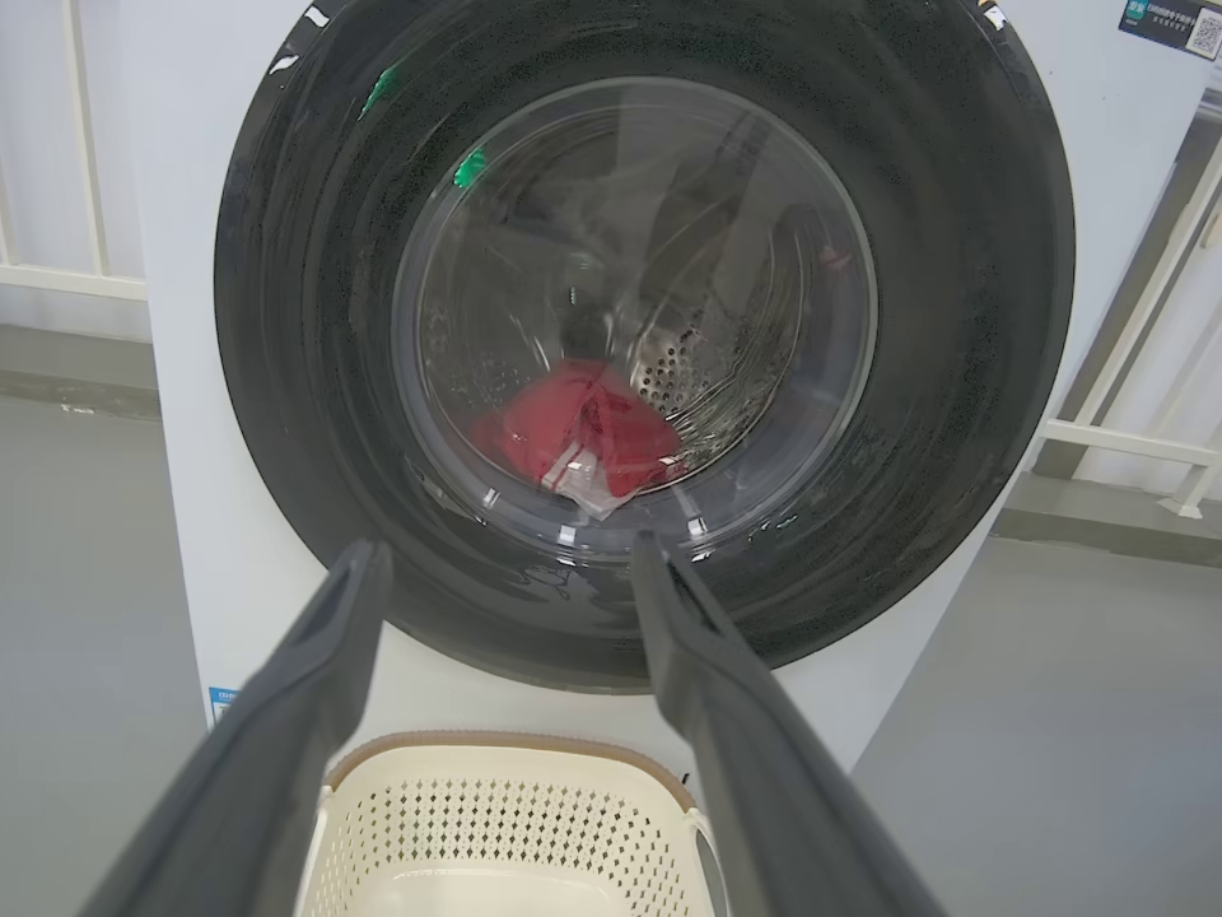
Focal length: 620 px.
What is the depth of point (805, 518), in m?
0.406
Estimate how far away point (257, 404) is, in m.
0.358
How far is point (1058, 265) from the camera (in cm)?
30.4
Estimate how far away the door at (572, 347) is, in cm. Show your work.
Actual size ≈ 45.8 cm
Edge pixels: (219, 347), (1062, 347)
Size in the image = 1062 − 219 = 843 px
Distance from the camera = focal length × actual size ÷ size in the image = 620 × 45.8 ÷ 843 = 33.7 cm
